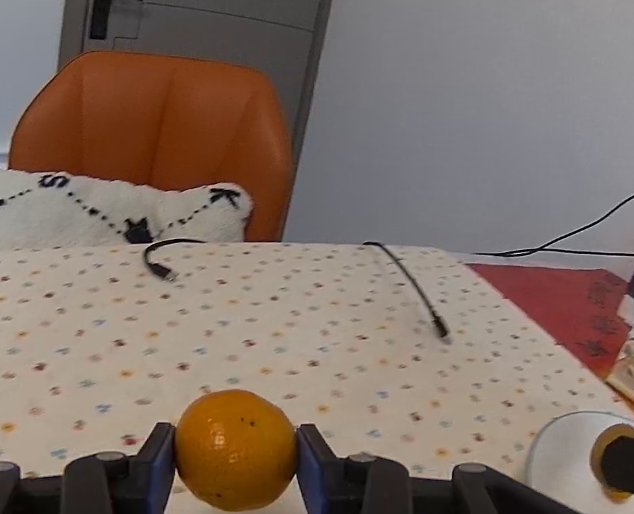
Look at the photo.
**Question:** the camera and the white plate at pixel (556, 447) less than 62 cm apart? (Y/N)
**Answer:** Y.

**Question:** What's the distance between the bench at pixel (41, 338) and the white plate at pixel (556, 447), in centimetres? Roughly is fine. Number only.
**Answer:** 32

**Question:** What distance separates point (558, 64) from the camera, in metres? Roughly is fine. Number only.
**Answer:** 0.94

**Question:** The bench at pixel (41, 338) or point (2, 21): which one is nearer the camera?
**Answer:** bench at pixel (41, 338)

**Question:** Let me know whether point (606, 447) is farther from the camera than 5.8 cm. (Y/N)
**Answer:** Y.

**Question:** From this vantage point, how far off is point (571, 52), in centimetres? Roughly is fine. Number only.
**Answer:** 90

